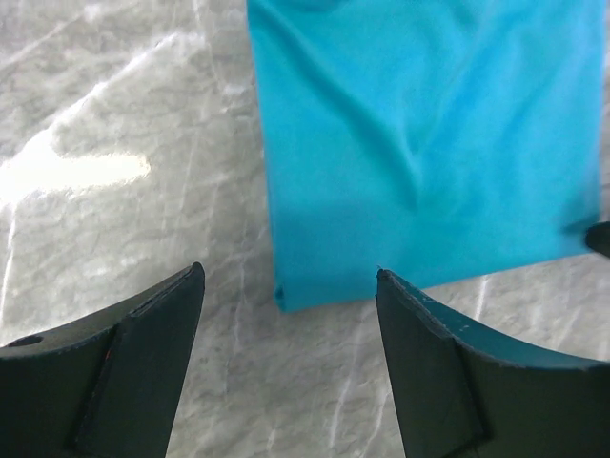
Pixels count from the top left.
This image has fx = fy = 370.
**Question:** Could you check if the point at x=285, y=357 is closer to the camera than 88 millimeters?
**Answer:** Nope

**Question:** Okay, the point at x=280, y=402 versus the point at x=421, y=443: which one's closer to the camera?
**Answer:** The point at x=421, y=443

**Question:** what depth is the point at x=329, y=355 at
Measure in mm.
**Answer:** About 210 millimeters

